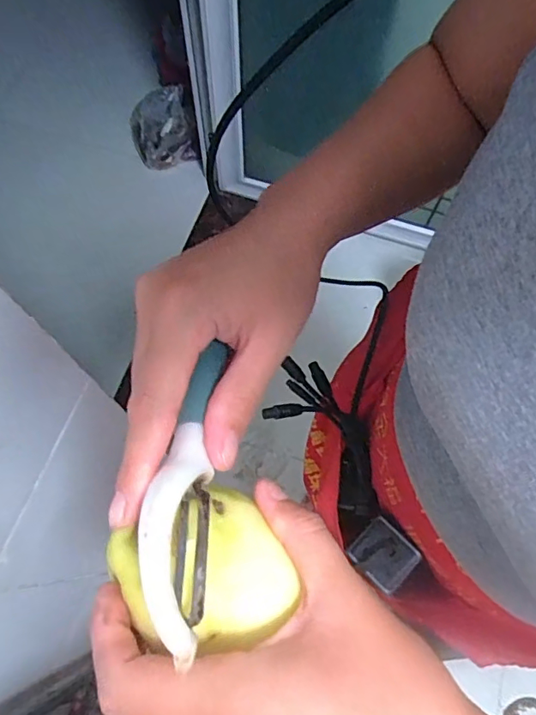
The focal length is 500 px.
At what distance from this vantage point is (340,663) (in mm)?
181

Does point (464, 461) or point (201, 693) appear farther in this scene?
point (464, 461)

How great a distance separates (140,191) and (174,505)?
1.643 m

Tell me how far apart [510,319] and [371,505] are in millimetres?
324

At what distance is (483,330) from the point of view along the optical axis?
197mm

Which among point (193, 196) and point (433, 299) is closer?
point (433, 299)

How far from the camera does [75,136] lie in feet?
5.059

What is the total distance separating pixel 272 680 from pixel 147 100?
169.7cm

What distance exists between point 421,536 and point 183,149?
59.56 inches

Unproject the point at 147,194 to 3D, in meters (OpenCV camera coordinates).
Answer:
(-0.404, -0.547, 1.686)

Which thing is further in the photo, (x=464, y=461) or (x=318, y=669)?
(x=464, y=461)

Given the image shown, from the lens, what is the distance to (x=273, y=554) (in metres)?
0.211

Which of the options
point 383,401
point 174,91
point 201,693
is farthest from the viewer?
point 174,91

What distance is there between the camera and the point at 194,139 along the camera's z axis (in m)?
1.625

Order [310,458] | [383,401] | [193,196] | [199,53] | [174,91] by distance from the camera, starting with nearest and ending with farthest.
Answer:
[383,401] < [310,458] < [199,53] < [174,91] < [193,196]

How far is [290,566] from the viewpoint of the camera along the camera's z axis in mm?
211

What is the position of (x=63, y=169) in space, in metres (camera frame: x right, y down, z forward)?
(-0.643, -0.592, 1.591)

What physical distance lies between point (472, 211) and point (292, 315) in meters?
0.090

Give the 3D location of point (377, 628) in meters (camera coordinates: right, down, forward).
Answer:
(0.041, 0.101, 0.192)

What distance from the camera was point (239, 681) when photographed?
175 millimetres

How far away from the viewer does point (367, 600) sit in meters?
0.198

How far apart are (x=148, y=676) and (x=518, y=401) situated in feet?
0.536

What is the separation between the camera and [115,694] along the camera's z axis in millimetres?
178
